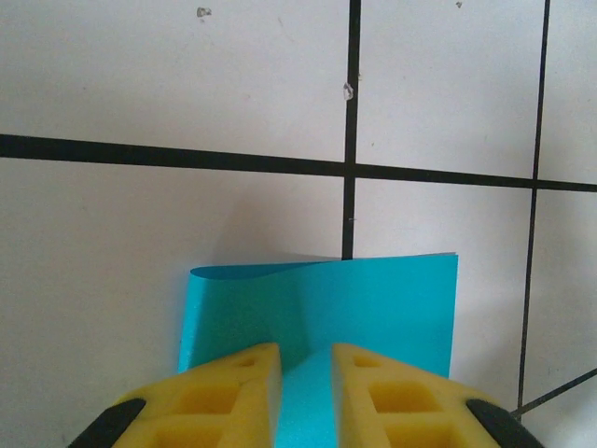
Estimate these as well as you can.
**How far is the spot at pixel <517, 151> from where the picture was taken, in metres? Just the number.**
0.145

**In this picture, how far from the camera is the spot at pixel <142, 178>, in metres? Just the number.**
0.075

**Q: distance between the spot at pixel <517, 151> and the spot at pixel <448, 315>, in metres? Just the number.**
0.072

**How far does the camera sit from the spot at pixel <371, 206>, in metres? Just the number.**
0.108

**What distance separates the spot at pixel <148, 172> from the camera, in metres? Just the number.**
0.076

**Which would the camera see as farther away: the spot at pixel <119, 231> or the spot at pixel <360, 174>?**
spot at pixel <360, 174>

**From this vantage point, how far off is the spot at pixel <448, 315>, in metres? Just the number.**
0.129

